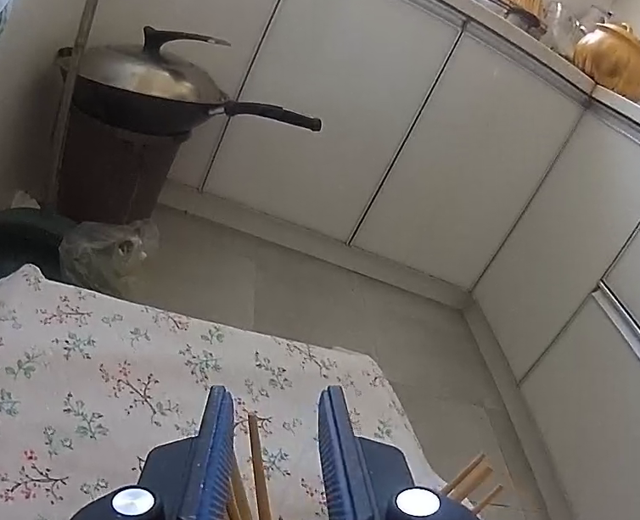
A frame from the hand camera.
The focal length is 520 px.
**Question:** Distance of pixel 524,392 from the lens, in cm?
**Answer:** ~114.4 cm

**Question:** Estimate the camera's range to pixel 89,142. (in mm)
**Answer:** ~891 mm

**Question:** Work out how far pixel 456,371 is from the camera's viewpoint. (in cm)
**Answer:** ~126.6 cm

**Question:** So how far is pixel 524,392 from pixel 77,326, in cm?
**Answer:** ~101.3 cm

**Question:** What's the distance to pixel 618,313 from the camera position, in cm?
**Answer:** ~94.5 cm

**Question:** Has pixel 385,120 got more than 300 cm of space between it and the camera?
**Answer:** No

